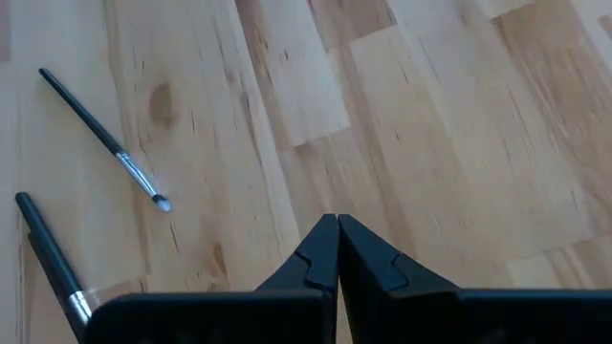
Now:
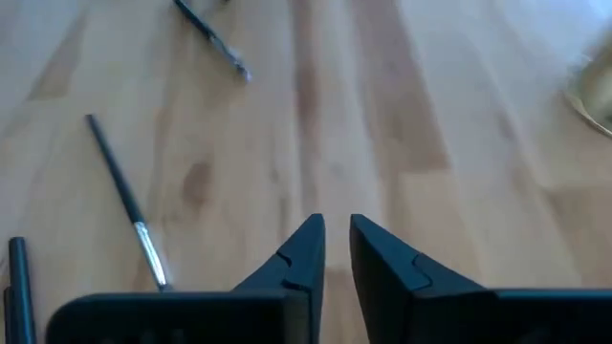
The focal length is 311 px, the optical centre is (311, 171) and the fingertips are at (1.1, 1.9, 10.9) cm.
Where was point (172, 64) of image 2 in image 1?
out of view
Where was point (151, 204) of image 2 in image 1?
[126, 133]
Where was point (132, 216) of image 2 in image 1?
[111, 149]
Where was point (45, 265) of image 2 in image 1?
[53, 209]
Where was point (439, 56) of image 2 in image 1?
out of view
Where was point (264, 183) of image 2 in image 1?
[222, 86]
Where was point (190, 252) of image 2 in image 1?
[172, 164]
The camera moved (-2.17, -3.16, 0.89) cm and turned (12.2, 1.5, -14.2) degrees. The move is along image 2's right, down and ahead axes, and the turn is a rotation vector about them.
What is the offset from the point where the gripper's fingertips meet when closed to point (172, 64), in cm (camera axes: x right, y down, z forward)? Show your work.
Same point in image 1: out of view, so can't triangulate
Depth by eye ≈ 24.4 cm
Right of the camera = (x - centre x) * depth / focal length = (172 - 311) * 24.4 / 311 = -10.9 cm
Down from the camera = (y - centre y) * depth / focal length = (64 - 171) * 24.4 / 311 = -8.4 cm
Offset = (right, down, depth) - fingertips = (-10.9, -8.4, 24.4) - (1.1, 1.9, 10.9) = (-12.0, -10.3, 13.5) cm
Between the fingers? no
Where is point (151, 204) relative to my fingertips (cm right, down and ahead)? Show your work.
Same point in image 1: (126, 133)
Lens distortion: small
Without the rotation = (126, 133) rotated by (-12.2, -1.5, 14.2) degrees = (125, 154)
Disparity in y = 154 - 204 = -50 px
Pixels from centre = 154 - 171 = -17 px
Depth = (focal length * move down - pixels from centre * move ahead) / disparity = (311 * (-3.16) - (-17) * 0.89) / (-50) = (-982.76 - (-15.13)) / (-50) = -967.63 / (-50) = 19.4 cm
Right of the camera = (x - centre x) * depth / focal length = (151 - 311) * 19.4 / 311 = -10.0 cm
Down from the camera = (y - centre y) * depth / focal length = (204 - 171) * 19.4 / 311 = 2.1 cm
Offset = (right, down, depth) - fingertips = (-10.0, 2.1, 19.4) - (1.1, 1.9, 10.9) = (-11.1, 0.2, 8.5) cm
Between the fingers? no
